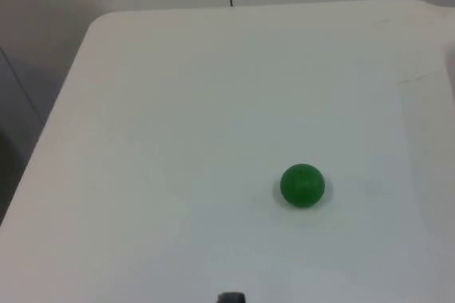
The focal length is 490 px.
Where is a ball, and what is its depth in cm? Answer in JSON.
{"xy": [302, 186], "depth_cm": 47.0}
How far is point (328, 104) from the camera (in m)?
0.59
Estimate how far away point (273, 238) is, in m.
0.47
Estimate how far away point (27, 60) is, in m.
0.84
